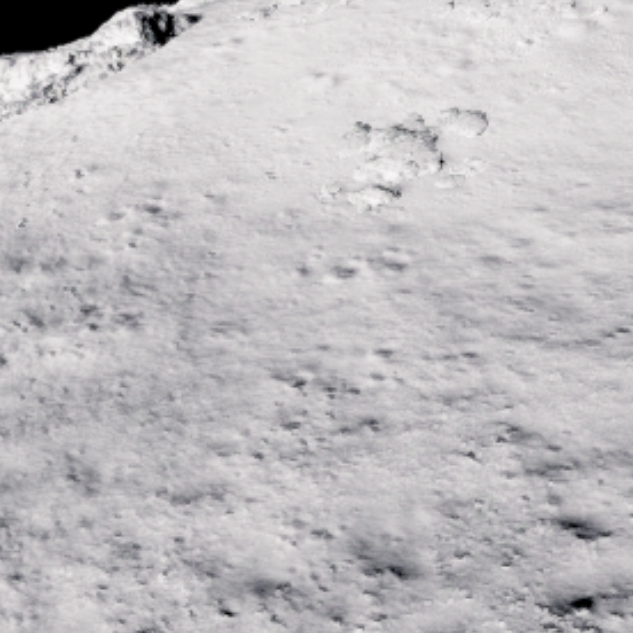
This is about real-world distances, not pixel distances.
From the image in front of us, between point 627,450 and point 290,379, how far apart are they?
6.13 m

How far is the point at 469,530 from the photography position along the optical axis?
9025mm

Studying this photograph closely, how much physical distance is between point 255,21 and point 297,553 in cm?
2983

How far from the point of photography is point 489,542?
8750 millimetres

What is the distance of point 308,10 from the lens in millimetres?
32982

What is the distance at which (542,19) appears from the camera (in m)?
24.4

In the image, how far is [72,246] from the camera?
21398 millimetres

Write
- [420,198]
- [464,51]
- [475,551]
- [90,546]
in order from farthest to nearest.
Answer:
[464,51], [420,198], [90,546], [475,551]

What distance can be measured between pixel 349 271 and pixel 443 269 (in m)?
2.18

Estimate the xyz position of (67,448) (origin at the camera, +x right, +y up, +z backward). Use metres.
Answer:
(-3.90, -2.07, -13.57)

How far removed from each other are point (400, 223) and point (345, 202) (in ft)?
7.34

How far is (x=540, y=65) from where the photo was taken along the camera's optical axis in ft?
73.1

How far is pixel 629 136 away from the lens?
17.9 meters

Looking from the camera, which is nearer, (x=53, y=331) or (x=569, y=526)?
(x=569, y=526)

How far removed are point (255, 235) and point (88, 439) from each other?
7.19 meters

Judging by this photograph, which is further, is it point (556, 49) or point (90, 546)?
point (556, 49)

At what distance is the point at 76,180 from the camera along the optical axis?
25755mm

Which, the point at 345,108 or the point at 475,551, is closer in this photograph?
the point at 475,551

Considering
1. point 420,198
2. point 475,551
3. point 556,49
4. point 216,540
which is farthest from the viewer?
point 556,49

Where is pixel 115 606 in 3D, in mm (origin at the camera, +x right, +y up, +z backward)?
(-2264, -3420, -10020)

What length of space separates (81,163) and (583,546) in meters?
23.2

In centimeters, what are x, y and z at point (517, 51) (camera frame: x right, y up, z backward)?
(678, 902, -2335)

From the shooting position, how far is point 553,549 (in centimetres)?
829
